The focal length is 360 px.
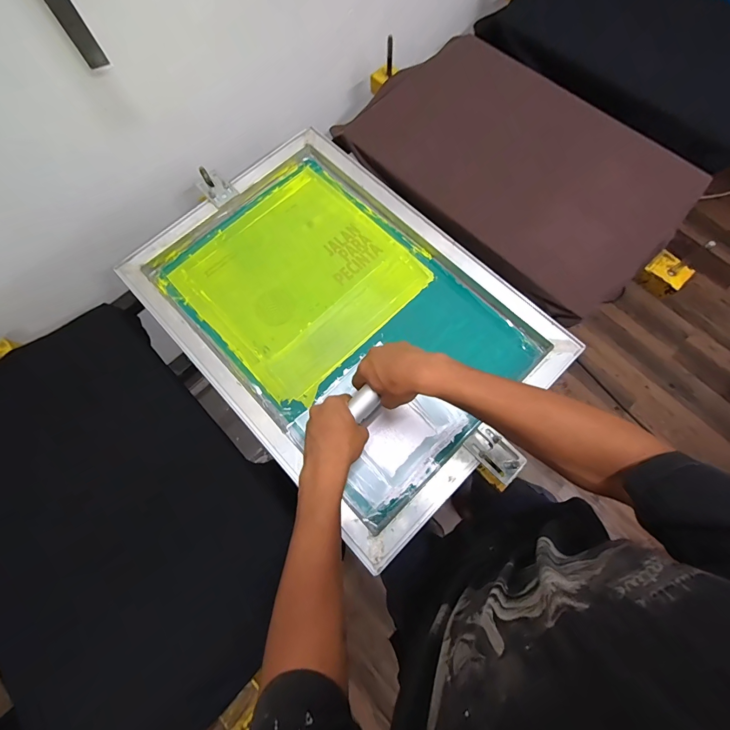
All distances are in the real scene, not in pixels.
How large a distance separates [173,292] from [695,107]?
1454 millimetres

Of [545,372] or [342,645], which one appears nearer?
[342,645]

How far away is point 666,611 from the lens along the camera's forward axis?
187 millimetres

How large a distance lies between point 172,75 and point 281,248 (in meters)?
0.364

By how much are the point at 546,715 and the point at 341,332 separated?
508 millimetres

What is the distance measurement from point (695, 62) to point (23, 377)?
1759mm

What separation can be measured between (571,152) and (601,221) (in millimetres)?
142

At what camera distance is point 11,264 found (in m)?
0.736

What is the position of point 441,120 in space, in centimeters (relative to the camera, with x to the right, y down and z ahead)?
(16.5, -52.9, 76.9)

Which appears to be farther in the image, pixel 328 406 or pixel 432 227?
pixel 432 227

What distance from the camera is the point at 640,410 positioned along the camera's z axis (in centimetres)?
140.9

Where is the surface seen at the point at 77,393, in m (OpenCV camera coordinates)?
(-0.696, 0.069, 0.863)

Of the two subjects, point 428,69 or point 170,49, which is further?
point 428,69

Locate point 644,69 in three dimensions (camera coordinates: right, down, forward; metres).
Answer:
(0.801, -0.846, 1.019)

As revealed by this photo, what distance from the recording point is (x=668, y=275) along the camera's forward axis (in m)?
0.642

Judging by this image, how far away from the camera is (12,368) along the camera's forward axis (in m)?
0.671

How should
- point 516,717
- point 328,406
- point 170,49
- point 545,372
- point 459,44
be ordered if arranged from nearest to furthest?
point 516,717, point 328,406, point 545,372, point 170,49, point 459,44

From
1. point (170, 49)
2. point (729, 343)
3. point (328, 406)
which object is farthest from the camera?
point (729, 343)

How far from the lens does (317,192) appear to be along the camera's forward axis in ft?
2.290

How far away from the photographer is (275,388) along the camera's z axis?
1.918 ft

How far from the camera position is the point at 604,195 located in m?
0.670

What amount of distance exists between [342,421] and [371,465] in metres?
0.174

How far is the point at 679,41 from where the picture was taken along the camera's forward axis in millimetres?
934
